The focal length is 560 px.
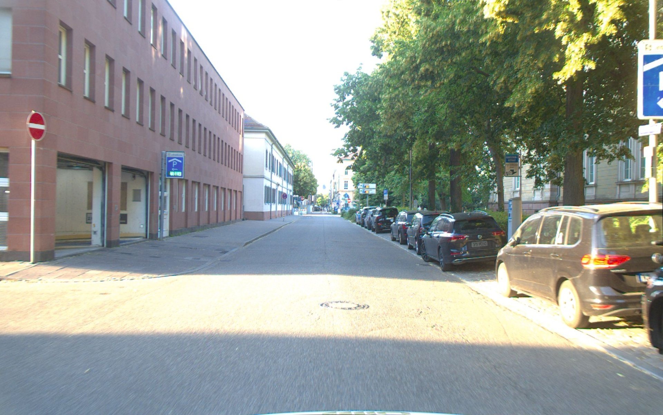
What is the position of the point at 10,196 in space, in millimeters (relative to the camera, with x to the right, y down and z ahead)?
(-7377, -161, 12598)

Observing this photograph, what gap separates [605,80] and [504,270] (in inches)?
359

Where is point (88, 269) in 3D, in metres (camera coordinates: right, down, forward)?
(-5.52, 1.39, 12.38)

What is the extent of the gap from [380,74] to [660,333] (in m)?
12.5

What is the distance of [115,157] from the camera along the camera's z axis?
17.2 metres

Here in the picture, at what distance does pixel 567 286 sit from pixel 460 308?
1.68 metres

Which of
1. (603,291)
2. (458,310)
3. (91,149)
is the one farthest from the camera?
(91,149)

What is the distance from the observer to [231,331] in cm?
686

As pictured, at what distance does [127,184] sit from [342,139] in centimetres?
1675

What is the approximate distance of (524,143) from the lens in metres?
20.6

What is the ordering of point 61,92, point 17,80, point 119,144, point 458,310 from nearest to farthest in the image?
point 458,310, point 17,80, point 61,92, point 119,144

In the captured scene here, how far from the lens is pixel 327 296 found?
953cm

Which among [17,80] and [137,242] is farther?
[137,242]

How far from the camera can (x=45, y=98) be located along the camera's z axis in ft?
41.6

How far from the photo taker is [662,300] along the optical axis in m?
5.55

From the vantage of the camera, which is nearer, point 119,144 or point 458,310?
point 458,310

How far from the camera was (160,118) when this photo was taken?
22725 millimetres

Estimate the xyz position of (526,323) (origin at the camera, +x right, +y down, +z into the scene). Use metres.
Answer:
(2.70, 1.62, 7.96)

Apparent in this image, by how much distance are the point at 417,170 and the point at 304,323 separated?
133 feet

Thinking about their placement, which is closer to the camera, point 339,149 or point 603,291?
point 603,291

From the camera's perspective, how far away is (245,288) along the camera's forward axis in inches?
407

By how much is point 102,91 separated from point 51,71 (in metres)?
3.16

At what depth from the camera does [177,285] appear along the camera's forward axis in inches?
421
